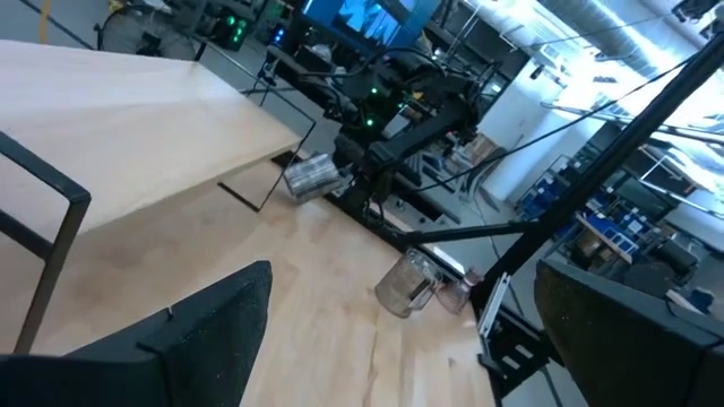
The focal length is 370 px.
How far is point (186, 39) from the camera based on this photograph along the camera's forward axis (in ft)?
7.725

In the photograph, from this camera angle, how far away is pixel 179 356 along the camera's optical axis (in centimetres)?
6.4

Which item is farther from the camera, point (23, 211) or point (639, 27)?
point (639, 27)

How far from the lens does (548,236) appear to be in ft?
2.544

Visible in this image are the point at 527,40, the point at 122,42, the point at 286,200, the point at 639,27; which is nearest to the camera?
the point at 286,200

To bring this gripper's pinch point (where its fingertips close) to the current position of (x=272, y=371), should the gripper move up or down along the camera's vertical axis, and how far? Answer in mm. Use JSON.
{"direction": "down", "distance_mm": 153}

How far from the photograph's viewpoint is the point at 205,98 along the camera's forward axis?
0.451 meters

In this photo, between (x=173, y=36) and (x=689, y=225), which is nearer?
(x=173, y=36)

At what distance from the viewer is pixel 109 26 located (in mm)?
2208

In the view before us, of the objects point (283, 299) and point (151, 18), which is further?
point (151, 18)

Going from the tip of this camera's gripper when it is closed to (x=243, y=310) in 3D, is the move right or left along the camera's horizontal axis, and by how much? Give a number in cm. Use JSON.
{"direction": "left", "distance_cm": 3.9}

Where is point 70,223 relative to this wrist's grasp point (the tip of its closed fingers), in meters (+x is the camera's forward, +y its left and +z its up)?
(0.070, 0.156, 0.011)

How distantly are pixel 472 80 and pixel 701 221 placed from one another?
16.604 ft

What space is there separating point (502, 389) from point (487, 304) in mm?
199

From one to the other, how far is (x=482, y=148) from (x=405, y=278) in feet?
14.391

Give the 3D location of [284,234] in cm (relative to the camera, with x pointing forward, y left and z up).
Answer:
(60.2, 13.2, -4.5)

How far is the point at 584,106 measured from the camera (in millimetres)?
4611

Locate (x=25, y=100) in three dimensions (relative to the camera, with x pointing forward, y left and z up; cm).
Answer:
(25.8, 24.1, 7.6)

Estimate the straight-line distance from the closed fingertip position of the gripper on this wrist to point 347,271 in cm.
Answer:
53.2

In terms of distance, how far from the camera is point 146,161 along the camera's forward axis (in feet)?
0.933

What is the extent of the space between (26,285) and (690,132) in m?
5.487

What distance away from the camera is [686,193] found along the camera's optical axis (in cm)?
437.1

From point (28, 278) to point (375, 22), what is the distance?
120.1 centimetres

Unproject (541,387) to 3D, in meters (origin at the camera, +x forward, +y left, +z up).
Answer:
(2.511, -1.220, -1.244)

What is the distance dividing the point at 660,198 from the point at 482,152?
2.255 meters

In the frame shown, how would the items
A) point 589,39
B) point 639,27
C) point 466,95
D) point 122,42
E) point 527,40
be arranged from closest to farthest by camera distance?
point 466,95 < point 122,42 < point 639,27 < point 589,39 < point 527,40

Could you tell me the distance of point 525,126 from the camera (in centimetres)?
472.0
